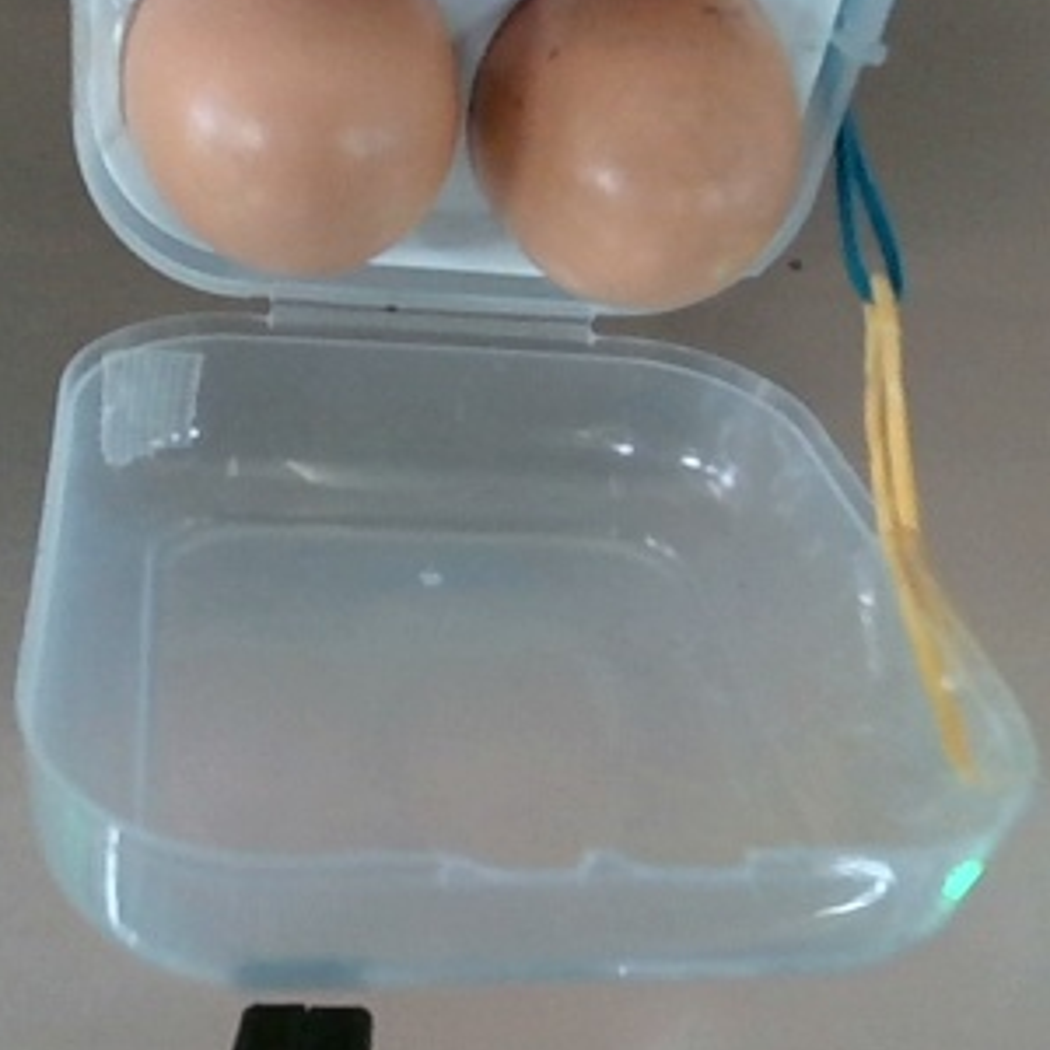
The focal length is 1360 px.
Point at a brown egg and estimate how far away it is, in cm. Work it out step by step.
Position in the image: (288, 89)
Edges: (121, 70), (460, 122)
Apparent size = √((460 − 121)² + (122 − 70)²) = 343 px
Physical size ≈ 4.2 cm
Depth = focal length × physical size / apparent size = 1360 × 4.2 / 343 = 16.7 cm
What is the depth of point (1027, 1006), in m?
0.444
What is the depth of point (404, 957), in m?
0.150
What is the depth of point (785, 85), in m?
0.172
